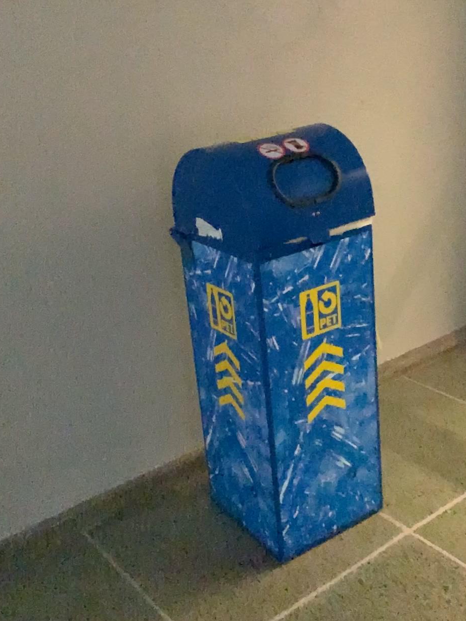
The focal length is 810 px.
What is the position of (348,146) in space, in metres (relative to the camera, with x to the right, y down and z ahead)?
(0.29, -0.42, 2.03)

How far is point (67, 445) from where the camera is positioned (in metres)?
2.33

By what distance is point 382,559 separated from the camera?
214cm

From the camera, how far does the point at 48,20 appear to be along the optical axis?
6.44 feet

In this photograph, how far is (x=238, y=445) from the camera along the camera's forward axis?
2.17 metres

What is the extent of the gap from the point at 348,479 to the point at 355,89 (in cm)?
126

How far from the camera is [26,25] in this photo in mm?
1933

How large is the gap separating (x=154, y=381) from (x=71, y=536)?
495 mm

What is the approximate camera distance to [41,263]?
213cm

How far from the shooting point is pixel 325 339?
6.64 ft

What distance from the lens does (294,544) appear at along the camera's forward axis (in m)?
2.20

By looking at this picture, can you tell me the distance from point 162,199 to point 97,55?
1.44 feet

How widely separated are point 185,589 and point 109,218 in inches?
39.3

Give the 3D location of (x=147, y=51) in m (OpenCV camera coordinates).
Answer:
(-0.23, -0.70, 2.15)

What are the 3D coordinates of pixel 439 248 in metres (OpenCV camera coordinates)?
(0.79, -0.24, 3.08)

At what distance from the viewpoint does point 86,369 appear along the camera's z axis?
90.5 inches

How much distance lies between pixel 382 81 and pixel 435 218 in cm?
60

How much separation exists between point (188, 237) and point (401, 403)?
121 centimetres
